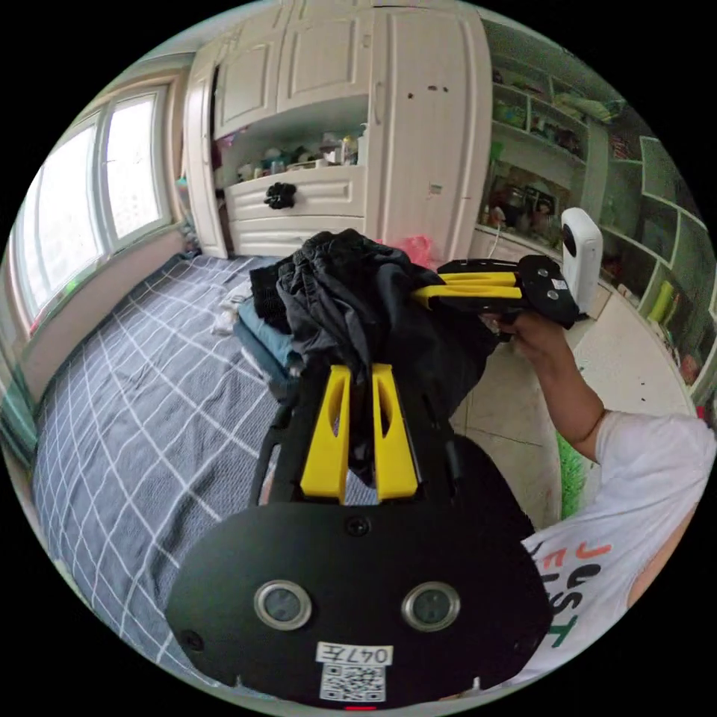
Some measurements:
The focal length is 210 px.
The camera sees the surface at (491, 243) at a depth of 71.4 cm.
Measured from the camera, the farther of the surface at (193, 233) and the surface at (254, 443) is the surface at (193, 233).
Taking depth into account, the surface at (202, 283) and the surface at (203, 396) are 93.7 cm apart.
Along the camera's viewing axis, the surface at (203, 396) is 53.5 cm out.
In camera coordinates, the surface at (355, 514) has a depth of 4.9 cm.
The surface at (202, 283) has a depth from the camera of 102.9 cm.
The surface at (491, 243) lies at a distance from the surface at (355, 514) of about 103.4 cm.
